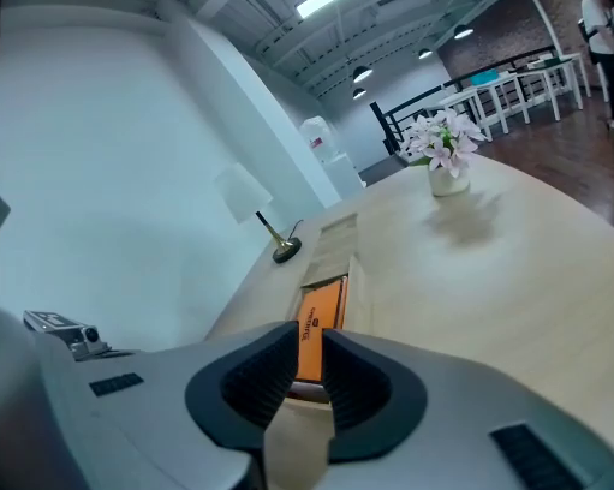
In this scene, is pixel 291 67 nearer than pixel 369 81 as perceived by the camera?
Yes

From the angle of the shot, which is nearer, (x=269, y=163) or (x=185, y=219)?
(x=185, y=219)

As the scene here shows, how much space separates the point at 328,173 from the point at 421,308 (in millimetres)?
1658

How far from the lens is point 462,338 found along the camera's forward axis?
0.17 metres

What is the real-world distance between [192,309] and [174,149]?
736mm

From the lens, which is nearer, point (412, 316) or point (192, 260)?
point (412, 316)

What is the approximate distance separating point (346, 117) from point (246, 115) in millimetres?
4809

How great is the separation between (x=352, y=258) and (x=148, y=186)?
2.607 ft

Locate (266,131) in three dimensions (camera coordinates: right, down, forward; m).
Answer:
(-0.266, -0.727, 1.028)

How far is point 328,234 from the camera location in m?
0.47

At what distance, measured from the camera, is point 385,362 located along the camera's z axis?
0.217 ft

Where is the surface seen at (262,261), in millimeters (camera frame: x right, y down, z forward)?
(-214, 79, 859)

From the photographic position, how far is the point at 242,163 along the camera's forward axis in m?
1.08

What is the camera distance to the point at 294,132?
53.00 inches

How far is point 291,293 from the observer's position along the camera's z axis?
1.637ft

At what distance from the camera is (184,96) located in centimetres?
79.8

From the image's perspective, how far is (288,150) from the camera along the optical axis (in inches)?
43.43
